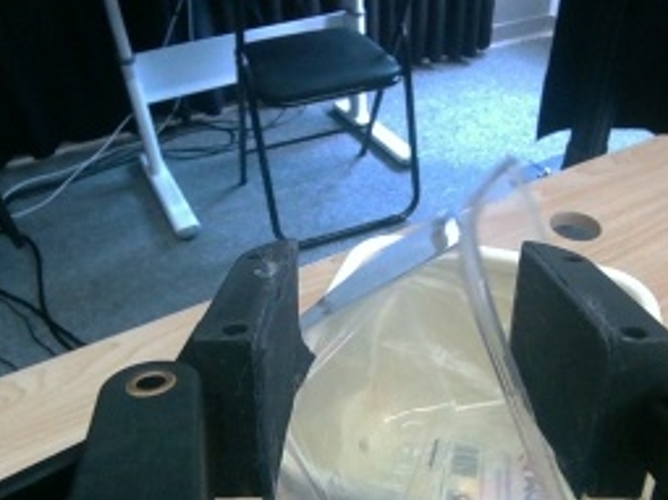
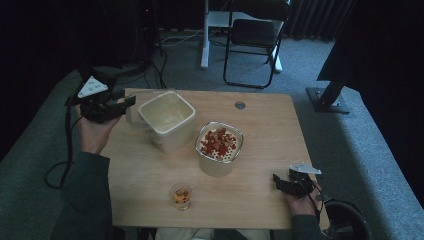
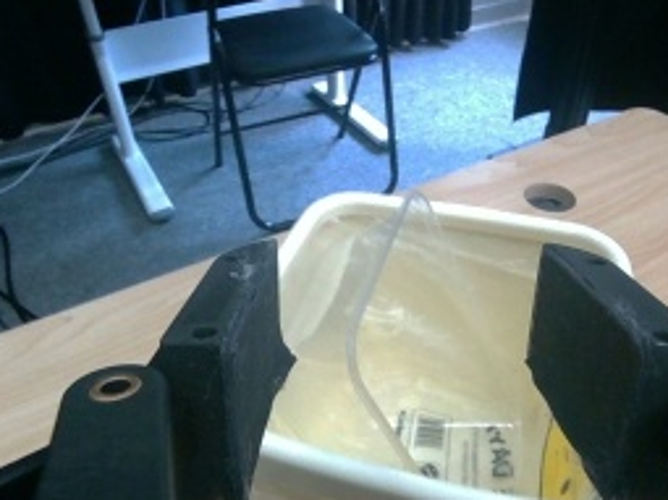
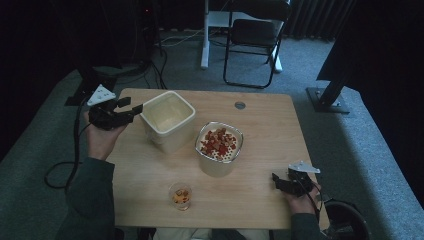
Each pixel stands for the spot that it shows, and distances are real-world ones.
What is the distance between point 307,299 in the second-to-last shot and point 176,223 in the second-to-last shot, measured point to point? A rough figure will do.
~1.4 m
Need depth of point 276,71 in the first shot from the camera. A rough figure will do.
~1.4 m
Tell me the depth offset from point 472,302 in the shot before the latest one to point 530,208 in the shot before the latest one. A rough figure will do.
~0.2 m
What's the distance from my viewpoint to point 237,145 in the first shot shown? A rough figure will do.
~2.0 m
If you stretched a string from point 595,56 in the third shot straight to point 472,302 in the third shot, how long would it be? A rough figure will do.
~1.3 m
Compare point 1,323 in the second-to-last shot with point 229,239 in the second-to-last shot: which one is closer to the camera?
point 1,323 in the second-to-last shot
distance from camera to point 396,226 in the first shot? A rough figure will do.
~1.6 m
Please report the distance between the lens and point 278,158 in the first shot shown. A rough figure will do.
~1.9 m
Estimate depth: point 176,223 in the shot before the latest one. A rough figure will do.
~1.6 m
